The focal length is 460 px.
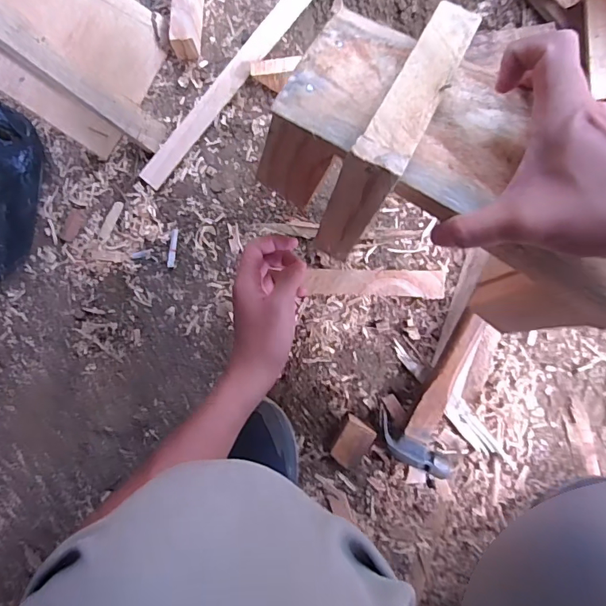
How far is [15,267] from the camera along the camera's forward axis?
539mm

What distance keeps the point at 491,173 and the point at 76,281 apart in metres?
0.473

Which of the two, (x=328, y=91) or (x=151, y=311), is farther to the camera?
(x=151, y=311)

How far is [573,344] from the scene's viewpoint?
56.9 centimetres

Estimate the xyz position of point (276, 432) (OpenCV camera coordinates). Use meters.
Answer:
(-0.033, 0.141, 0.528)

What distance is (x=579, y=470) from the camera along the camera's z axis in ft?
1.857

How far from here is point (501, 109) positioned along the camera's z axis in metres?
0.320

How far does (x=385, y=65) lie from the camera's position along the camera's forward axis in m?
0.311

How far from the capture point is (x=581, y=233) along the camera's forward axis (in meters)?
0.269

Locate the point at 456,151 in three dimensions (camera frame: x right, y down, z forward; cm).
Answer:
(10.0, -10.2, 30.7)

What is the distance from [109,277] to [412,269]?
365 millimetres

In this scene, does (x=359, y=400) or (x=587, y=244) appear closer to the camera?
(x=587, y=244)

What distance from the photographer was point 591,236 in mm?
268

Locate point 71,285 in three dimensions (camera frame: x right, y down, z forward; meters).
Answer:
(-0.292, -0.023, 0.545)

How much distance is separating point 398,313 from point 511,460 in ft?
0.652

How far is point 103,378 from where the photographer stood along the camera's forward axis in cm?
55.1

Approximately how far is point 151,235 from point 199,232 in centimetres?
6.0

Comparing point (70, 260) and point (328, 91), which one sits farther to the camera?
point (70, 260)

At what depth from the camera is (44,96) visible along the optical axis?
0.434 meters

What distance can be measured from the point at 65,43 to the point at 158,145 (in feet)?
0.470

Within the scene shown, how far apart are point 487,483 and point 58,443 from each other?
511mm
